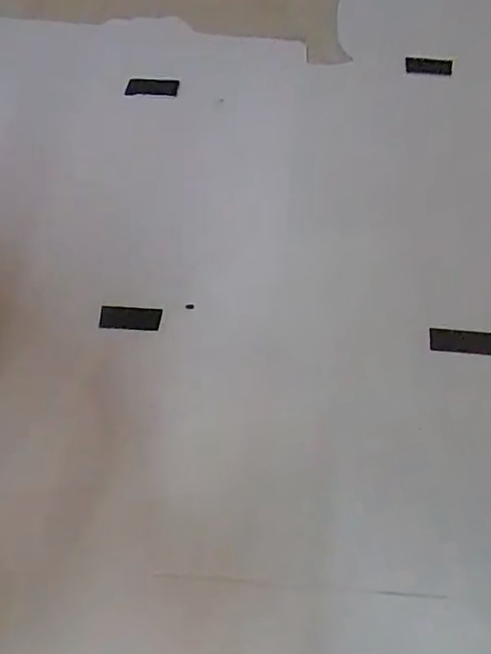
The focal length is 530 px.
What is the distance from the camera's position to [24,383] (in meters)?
0.515

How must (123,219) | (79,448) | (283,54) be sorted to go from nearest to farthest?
(79,448), (283,54), (123,219)

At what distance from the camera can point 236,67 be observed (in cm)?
63.2

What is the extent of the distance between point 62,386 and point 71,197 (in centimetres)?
34.1

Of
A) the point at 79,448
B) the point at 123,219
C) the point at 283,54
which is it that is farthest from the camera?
the point at 123,219

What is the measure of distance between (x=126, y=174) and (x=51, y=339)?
0.296m

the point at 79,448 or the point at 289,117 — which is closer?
the point at 79,448

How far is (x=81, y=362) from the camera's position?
522mm

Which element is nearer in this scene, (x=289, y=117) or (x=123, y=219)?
(x=289, y=117)

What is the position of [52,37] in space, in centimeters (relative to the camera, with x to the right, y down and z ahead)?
(-25.4, -38.2, 69.5)

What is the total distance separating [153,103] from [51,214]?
218 millimetres

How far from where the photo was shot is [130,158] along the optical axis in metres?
0.702

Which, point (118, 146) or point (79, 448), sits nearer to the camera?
point (79, 448)

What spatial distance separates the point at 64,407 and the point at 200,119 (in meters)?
0.382

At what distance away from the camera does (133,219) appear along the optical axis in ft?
2.449

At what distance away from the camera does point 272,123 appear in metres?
0.660

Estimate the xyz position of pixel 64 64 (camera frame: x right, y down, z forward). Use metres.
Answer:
(-0.247, -0.360, 0.724)

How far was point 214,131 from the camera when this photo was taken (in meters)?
0.662

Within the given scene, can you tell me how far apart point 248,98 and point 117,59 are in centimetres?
21.5

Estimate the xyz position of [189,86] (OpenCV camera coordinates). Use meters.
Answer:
(-0.068, -0.293, 0.643)

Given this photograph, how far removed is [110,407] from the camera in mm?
514

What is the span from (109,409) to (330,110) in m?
0.453

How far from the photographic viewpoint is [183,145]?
2.213 ft
